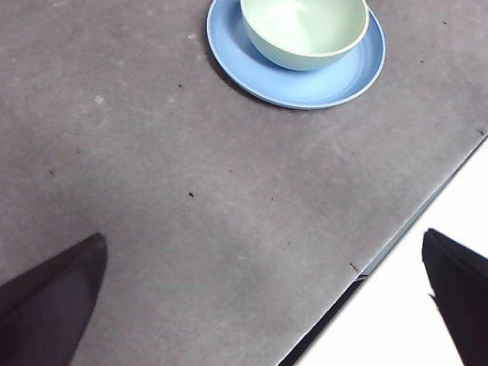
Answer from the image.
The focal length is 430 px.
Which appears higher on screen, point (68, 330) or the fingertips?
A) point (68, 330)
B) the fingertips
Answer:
B
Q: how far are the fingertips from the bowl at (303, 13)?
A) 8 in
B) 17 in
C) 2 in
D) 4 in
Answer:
B
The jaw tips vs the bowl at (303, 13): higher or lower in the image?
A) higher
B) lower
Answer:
B
